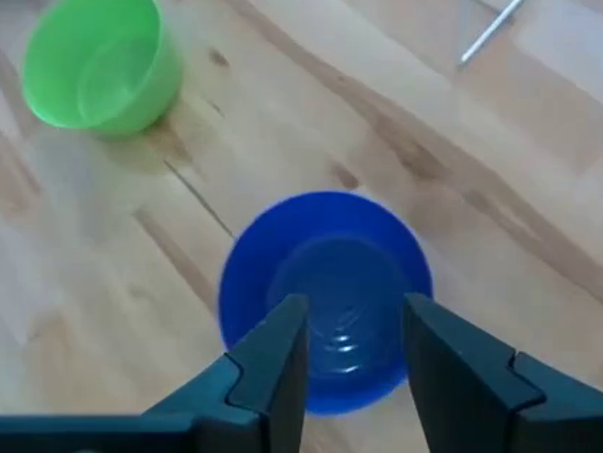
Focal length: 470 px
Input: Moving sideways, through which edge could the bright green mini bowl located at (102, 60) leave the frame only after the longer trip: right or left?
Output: Right
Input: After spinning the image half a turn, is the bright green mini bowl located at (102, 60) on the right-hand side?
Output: Yes
